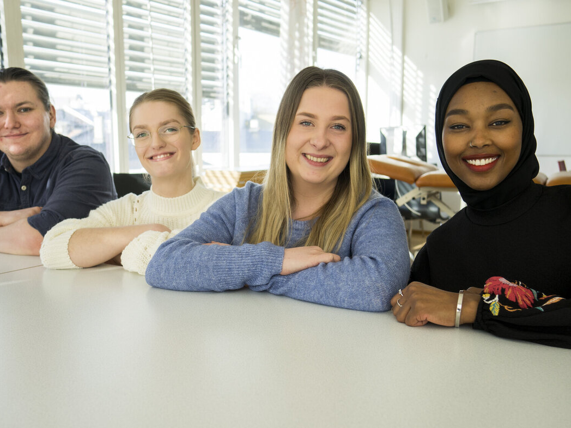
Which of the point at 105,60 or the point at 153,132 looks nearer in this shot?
the point at 153,132

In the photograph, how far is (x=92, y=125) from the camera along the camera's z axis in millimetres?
3779

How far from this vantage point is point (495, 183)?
1095mm

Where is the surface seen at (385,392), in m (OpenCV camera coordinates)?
(0.13, 0.24, 0.68)

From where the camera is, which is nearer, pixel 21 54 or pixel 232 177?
pixel 21 54

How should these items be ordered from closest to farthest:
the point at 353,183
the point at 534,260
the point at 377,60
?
the point at 534,260, the point at 353,183, the point at 377,60

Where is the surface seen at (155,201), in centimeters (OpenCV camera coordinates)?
(-43, -4, 168)

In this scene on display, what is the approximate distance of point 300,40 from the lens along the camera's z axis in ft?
18.3

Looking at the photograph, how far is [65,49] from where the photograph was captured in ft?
11.4

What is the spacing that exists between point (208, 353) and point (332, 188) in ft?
2.25

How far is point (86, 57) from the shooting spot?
3.63 meters

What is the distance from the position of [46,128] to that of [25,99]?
131 mm

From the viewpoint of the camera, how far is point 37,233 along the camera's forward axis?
1.69 metres

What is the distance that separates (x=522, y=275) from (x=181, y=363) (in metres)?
0.73

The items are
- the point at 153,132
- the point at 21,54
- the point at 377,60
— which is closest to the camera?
the point at 153,132

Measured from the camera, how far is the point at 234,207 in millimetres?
1401

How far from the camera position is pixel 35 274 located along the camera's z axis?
4.69ft

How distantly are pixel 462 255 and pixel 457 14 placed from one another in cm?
600

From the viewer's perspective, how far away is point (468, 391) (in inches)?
27.0

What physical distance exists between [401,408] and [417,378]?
0.10 m

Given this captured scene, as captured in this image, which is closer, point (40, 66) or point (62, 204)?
point (62, 204)

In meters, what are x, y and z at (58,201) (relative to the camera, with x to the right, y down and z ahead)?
(-0.80, -0.04, 1.79)

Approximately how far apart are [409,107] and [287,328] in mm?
6286
